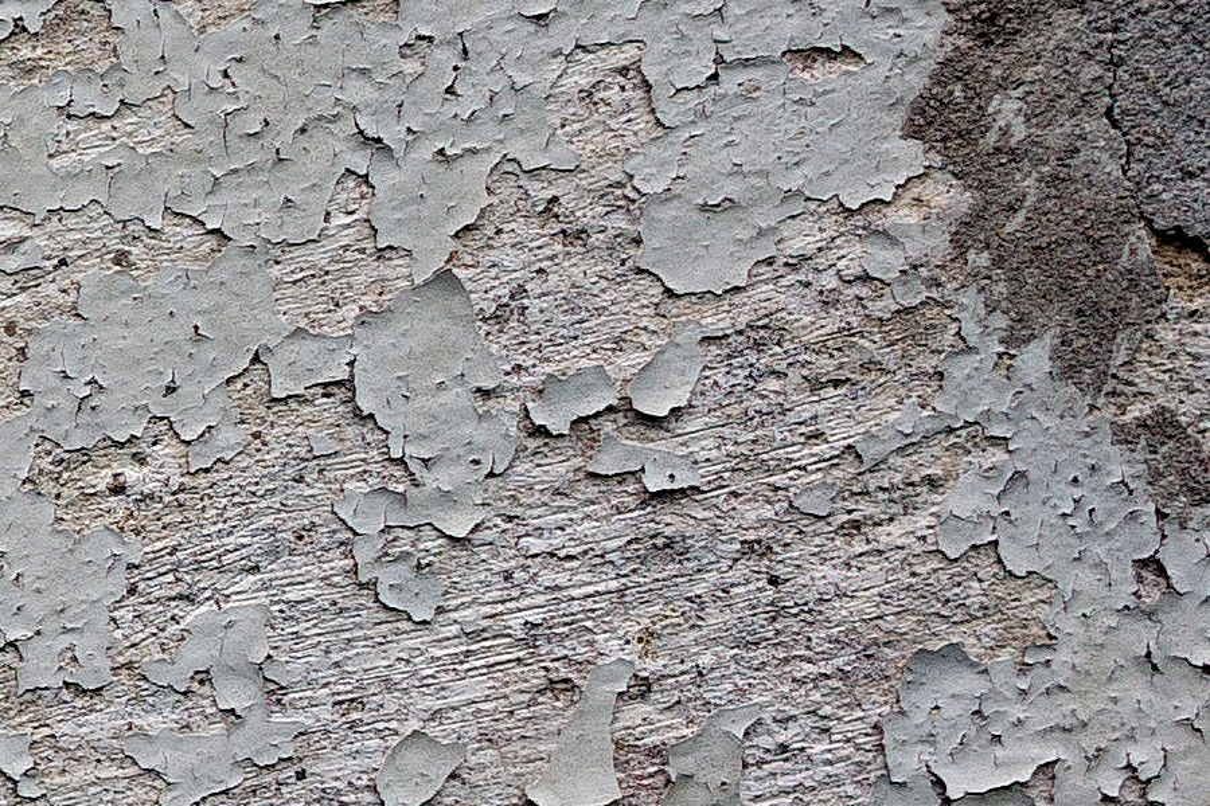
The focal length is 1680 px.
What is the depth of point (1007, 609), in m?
0.772
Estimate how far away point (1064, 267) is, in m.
0.771
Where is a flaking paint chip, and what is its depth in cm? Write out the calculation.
Pixel: (670, 374)
Edges: (643, 413), (699, 327)
Apparent size = √((699 − 643)² + (413 − 327)²) = 103 px
Physical size ≈ 4.8 cm
Distance = focal length × physical size / apparent size = 1680 × 4.8 / 103 = 78.3 cm
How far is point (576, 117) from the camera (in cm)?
79.0
